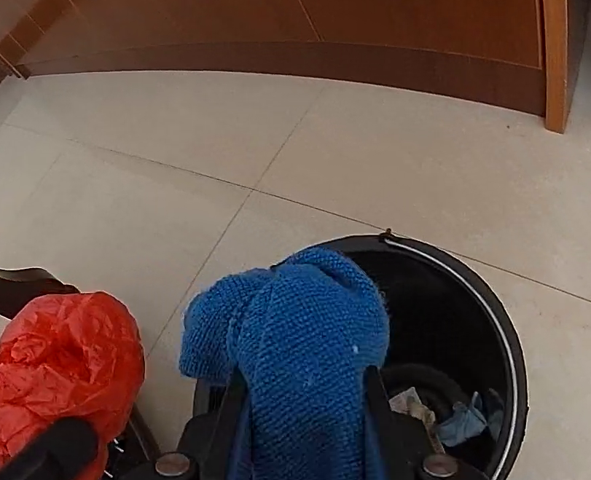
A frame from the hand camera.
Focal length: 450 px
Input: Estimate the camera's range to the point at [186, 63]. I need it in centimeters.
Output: 104.5 cm.
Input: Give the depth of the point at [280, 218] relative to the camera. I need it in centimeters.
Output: 70.8 cm.
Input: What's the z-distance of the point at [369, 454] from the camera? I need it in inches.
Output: 3.4 in.
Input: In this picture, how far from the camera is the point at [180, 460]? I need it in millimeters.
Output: 76 mm.
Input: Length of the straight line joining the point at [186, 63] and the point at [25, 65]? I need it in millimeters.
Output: 1255 mm.
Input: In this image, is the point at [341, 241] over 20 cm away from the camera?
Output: Yes.
